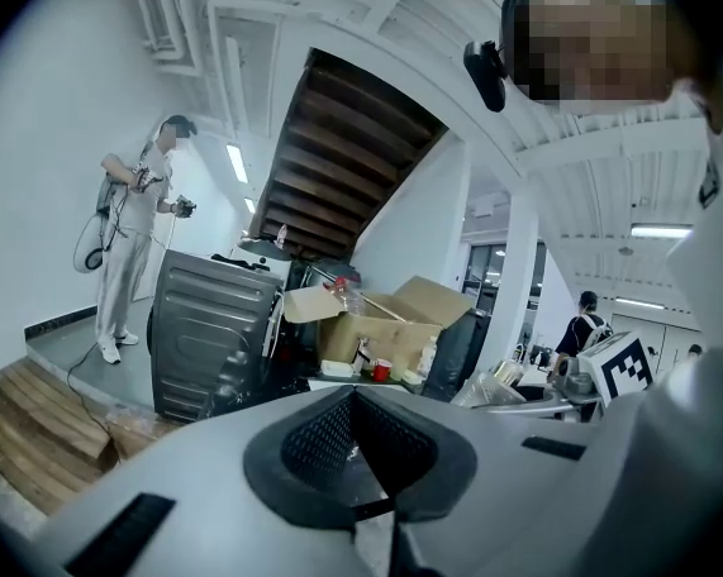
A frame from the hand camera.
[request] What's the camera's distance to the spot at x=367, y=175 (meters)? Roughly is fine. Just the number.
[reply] 1.91
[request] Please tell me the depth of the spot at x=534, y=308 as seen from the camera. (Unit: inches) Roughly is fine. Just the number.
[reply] 189
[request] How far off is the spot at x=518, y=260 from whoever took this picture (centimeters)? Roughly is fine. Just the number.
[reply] 157
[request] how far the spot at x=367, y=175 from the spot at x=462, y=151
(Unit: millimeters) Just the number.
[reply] 991
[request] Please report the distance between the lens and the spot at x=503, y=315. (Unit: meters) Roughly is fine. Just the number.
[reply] 1.58
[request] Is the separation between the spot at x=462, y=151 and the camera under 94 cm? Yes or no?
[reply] no
